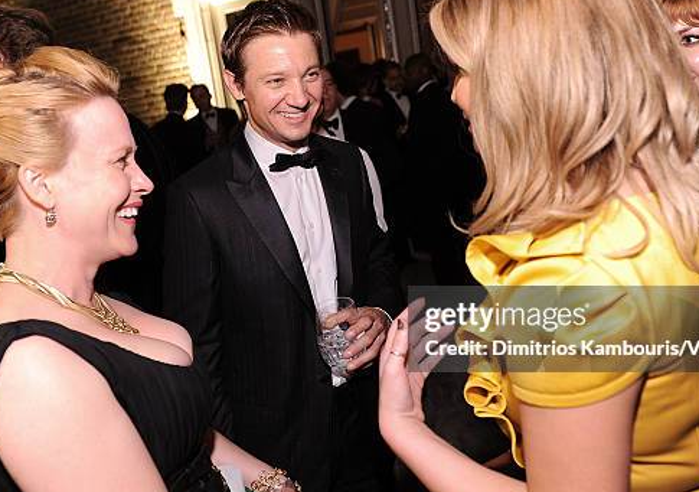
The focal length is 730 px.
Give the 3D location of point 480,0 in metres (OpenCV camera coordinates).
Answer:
(0.19, -0.35, 1.05)

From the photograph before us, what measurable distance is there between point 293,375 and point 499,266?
3.70ft

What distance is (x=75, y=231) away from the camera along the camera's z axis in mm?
1332

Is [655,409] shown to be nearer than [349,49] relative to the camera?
Yes

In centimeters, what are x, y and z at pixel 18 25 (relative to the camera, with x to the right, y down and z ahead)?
(-99, -66, 215)

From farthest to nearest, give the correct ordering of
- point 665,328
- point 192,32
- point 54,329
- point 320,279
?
1. point 192,32
2. point 320,279
3. point 54,329
4. point 665,328

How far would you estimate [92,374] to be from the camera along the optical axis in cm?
116

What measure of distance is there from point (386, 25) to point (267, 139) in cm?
649

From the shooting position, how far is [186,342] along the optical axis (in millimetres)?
1586

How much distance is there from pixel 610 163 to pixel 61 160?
91 cm

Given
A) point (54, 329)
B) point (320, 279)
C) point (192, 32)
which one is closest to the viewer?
point (54, 329)

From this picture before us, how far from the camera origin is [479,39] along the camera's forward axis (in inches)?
41.4

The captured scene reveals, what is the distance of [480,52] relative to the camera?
105cm

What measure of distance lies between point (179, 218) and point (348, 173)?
1.83ft

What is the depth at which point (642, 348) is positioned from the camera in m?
0.94

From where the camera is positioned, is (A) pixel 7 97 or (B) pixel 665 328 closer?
(B) pixel 665 328

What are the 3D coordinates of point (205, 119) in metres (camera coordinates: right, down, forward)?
(-1.50, -1.32, 7.57)

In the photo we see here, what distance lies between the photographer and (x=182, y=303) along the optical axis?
2048 millimetres

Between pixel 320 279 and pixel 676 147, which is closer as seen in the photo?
pixel 676 147

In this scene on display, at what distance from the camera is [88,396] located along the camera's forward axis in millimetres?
1123

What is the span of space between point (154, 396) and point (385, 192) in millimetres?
4403

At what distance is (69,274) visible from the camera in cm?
136

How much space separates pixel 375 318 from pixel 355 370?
0.14 metres
